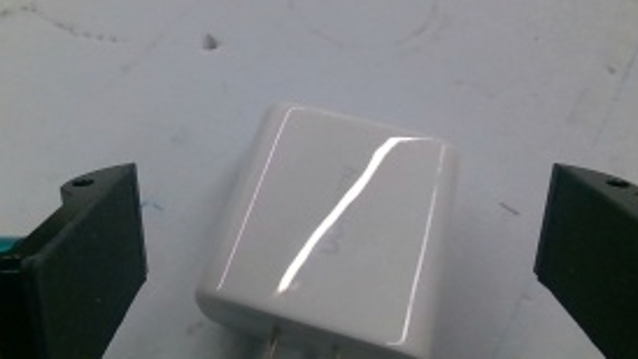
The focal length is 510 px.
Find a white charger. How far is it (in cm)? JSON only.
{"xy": [322, 283], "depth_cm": 9.6}
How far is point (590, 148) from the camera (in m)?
0.145
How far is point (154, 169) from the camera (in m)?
0.139
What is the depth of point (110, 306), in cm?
8.6
